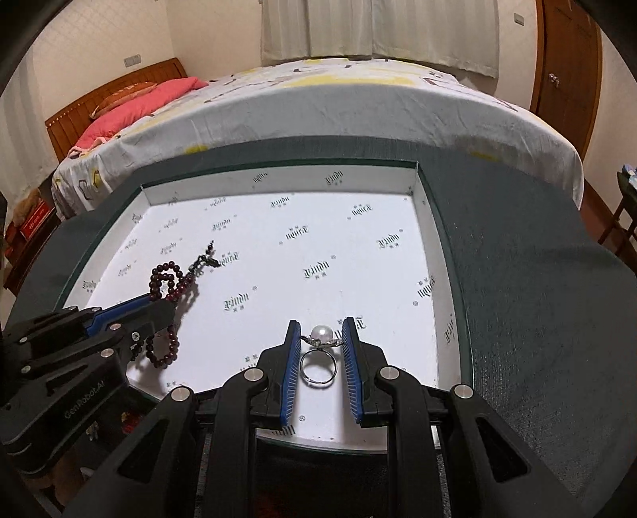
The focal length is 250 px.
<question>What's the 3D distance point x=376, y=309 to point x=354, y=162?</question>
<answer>13.2 cm</answer>
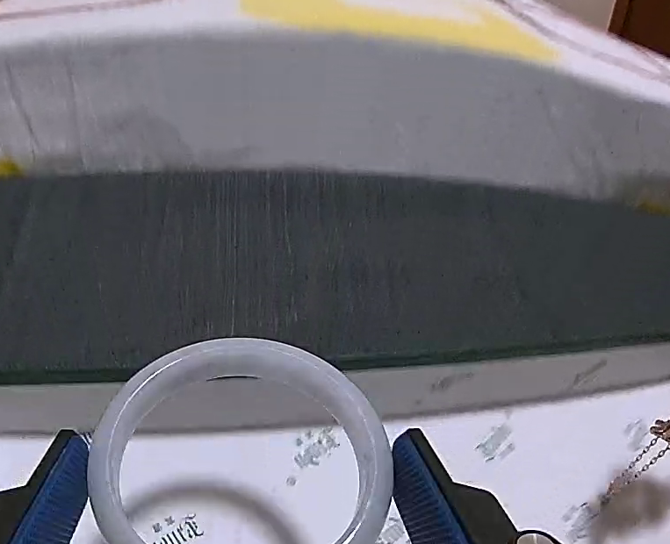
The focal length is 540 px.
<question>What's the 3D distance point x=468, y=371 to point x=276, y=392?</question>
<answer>7.2 cm</answer>
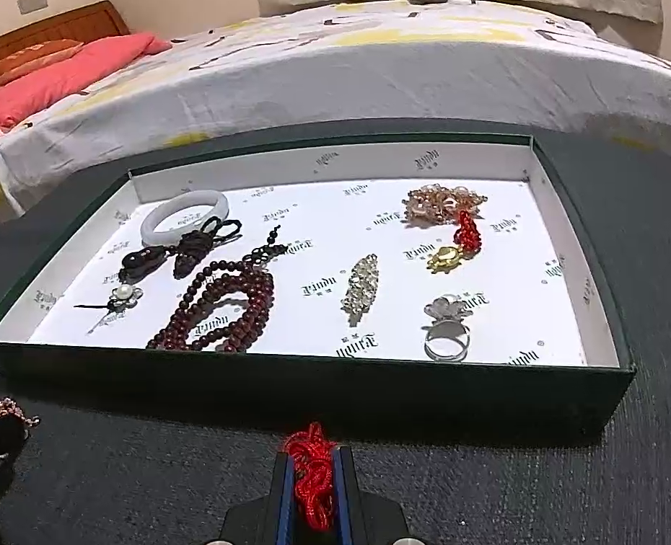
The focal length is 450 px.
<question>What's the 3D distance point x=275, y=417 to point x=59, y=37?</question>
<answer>220.3 cm</answer>
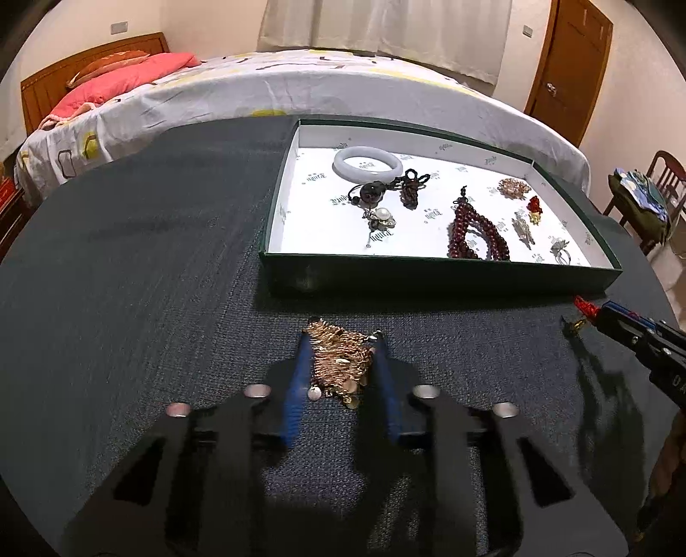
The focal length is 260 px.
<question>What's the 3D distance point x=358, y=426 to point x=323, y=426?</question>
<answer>1.6 cm</answer>
